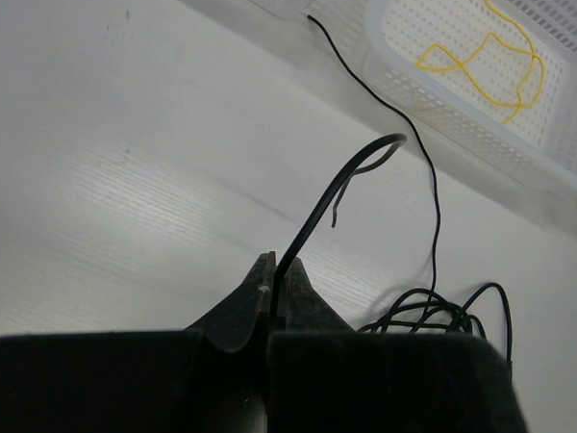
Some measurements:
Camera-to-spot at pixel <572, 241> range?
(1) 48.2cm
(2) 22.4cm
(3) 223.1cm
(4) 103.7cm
1
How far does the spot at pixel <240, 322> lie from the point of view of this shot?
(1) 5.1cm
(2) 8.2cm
2
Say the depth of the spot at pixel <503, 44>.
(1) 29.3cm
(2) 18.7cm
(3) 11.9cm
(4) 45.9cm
4
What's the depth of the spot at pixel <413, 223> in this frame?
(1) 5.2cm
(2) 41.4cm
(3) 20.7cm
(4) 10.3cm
2
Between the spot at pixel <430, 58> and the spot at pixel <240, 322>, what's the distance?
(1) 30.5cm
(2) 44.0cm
2
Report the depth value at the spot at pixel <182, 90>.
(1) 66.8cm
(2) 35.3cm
2
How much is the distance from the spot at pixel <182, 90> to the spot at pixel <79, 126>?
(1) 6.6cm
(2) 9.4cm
2
